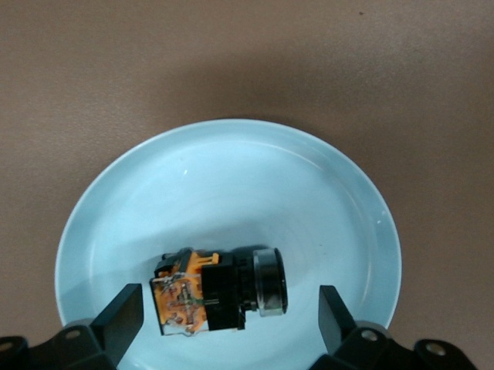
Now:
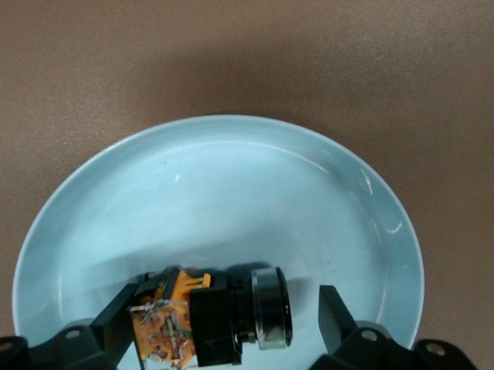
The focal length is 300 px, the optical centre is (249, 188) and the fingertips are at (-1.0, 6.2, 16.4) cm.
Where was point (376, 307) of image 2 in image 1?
[362, 286]
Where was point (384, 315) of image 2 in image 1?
[369, 293]
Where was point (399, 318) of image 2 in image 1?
[382, 296]
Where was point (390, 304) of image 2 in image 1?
[373, 284]
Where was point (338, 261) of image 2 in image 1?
[329, 245]
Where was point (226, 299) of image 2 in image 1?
[232, 273]
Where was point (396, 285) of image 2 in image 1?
[378, 267]
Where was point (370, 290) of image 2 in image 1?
[356, 271]
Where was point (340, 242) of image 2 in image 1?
[331, 229]
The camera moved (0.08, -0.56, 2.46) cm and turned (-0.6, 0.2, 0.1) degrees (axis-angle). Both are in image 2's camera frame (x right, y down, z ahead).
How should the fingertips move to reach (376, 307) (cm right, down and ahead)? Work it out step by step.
In image 1: (362, 286)
Lens distortion: small
With the camera's turn undone = (362, 286) rotated by (0.6, -0.2, -0.1) degrees = (361, 282)
Disparity in y = 282 - 307 = -25 px
Pixels from centre = 282 - 188 = 94 px
Depth = (focal length * move down - pixels from centre * move ahead) / disparity = (300 * (-0.56) - 94 * 2.46) / (-25) = (-168 - 231.24) / (-25) = -399.24 / (-25) = 16.0 cm
Right of the camera = (x - centre x) * depth / focal length = (376 - 249) * 16.0 / 300 = 6.8 cm
Down from the camera = (y - centre y) * depth / focal length = (307 - 188) * 16.0 / 300 = 6.3 cm
From the fingertips = (right, down, depth) - fingertips = (6.8, 6.3, 16.0) - (-1.0, 6.2, 16.4) = (7.8, 0.1, -0.4) cm
Between the fingers? no
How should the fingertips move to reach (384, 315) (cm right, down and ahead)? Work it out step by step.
In image 1: (369, 293)
Lens distortion: small
With the camera's turn undone = (369, 293) rotated by (0.6, -0.2, -0.1) degrees = (368, 289)
Disparity in y = 289 - 315 = -26 px
Pixels from centre = 289 - 188 = 101 px
Depth = (focal length * move down - pixels from centre * move ahead) / disparity = (300 * (-0.56) - 101 * 2.46) / (-26) = (-168 - 248.46) / (-26) = -416.46 / (-26) = 16.0 cm
Right of the camera ~ 7.3 cm
Down from the camera ~ 6.9 cm
From the fingertips = (right, down, depth) - fingertips = (7.3, 6.9, 16.0) - (-1.0, 6.2, 16.4) = (8.3, 0.7, -0.4) cm
Between the fingers? no
